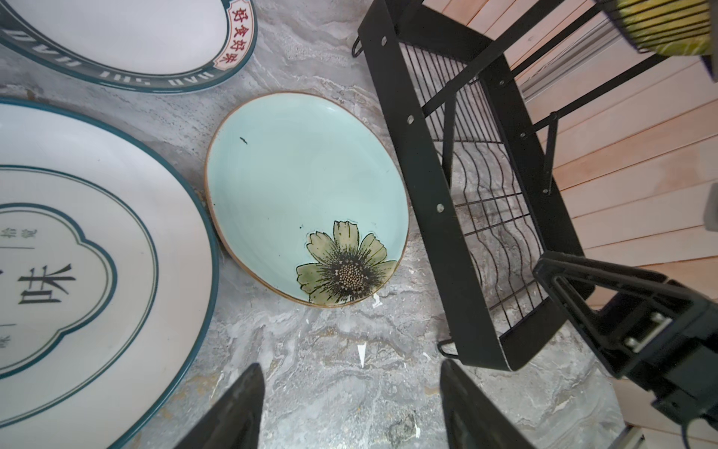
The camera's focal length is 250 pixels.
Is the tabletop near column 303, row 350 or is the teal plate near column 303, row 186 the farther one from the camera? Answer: The teal plate
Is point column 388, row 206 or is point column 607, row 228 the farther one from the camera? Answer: Point column 607, row 228
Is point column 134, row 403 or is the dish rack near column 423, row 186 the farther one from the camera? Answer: The dish rack near column 423, row 186
